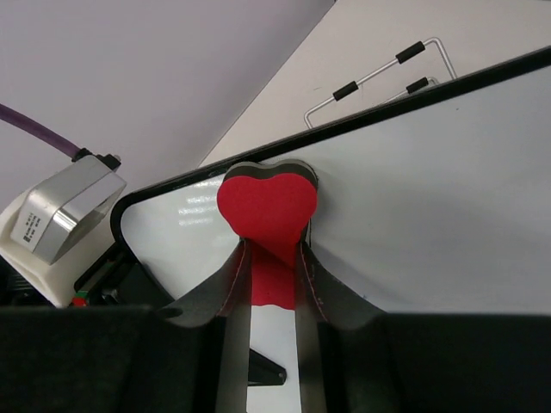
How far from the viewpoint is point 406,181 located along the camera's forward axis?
0.137 metres

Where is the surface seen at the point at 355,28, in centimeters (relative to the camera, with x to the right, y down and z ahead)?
(12.9, -29.9, 54.5)

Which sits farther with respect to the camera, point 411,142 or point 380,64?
point 380,64

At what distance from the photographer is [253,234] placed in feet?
0.460

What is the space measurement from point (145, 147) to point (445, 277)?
54.0cm

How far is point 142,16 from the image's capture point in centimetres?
47.5

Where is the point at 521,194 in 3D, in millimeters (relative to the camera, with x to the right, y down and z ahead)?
(97, -6, 131)

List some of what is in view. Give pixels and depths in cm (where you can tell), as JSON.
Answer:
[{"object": "wire stand", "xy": [344, 90]}, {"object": "red heart-shaped eraser", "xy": [268, 206], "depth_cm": 13.1}]

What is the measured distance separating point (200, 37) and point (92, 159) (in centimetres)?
45.6

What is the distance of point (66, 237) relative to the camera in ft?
0.471

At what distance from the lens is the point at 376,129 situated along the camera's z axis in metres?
0.128

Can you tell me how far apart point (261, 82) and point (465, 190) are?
1.889 feet

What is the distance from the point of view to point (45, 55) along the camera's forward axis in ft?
1.420

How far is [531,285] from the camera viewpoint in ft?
0.495

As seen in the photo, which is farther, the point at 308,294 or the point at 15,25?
the point at 15,25

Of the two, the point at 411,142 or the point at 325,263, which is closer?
the point at 411,142

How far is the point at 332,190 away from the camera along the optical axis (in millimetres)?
145

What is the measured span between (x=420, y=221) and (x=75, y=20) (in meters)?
0.502
